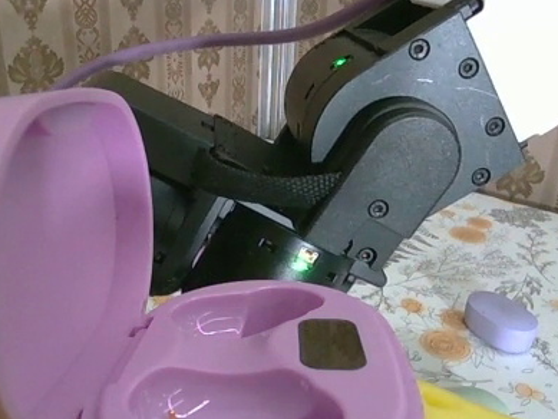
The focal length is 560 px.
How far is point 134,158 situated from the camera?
95 millimetres

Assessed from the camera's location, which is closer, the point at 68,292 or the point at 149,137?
the point at 68,292

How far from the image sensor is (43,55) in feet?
1.963

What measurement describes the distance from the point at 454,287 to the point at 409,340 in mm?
105

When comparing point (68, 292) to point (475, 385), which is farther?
point (475, 385)

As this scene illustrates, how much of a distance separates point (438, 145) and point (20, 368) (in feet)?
0.456

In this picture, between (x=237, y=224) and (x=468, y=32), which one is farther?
(x=237, y=224)

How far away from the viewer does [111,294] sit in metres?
0.095

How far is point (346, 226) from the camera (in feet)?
0.596

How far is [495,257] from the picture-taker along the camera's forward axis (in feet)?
1.957

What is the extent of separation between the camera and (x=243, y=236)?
203mm

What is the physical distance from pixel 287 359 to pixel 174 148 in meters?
0.127

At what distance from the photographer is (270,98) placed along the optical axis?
3.102 ft

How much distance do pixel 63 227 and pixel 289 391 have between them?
41 mm

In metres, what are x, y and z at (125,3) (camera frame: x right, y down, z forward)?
(-0.188, -0.251, 0.670)

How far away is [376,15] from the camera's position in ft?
0.692

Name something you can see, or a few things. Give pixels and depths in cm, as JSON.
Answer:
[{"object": "open lilac case", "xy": [260, 412], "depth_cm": 6.9}]

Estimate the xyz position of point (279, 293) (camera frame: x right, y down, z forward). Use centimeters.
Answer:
(0.0, 1.4, 9.6)
